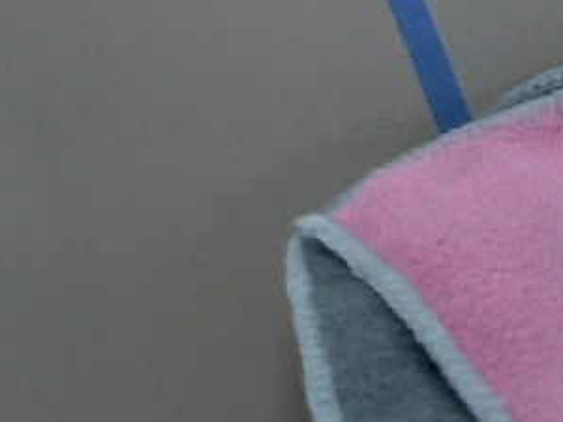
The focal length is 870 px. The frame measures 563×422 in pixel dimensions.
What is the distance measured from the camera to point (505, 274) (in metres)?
0.196

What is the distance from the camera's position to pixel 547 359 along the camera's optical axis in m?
0.193

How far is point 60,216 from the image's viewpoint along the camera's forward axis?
0.265 m

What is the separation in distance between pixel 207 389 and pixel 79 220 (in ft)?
0.209

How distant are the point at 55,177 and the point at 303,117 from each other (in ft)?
0.260

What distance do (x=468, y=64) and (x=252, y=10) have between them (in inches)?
2.63

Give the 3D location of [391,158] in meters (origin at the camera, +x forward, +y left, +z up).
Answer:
(0.251, -0.032, 0.015)

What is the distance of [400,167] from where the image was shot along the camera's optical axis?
219 millimetres

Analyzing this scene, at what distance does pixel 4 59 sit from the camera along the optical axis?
0.274 m

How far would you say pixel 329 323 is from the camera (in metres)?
0.208

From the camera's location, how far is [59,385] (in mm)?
260

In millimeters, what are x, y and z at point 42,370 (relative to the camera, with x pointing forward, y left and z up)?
(261, 72, -48)

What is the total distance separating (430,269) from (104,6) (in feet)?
0.456

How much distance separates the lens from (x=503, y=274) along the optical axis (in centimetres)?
19.6

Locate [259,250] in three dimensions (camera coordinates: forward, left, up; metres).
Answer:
(0.255, 0.006, -0.011)

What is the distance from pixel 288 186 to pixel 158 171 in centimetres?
4.0

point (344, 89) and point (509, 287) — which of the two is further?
point (344, 89)

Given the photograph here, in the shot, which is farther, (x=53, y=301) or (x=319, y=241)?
(x=53, y=301)

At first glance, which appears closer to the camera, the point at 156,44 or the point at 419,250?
the point at 419,250

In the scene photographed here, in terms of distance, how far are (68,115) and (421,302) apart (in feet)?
0.429

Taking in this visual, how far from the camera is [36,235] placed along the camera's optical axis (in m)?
0.266
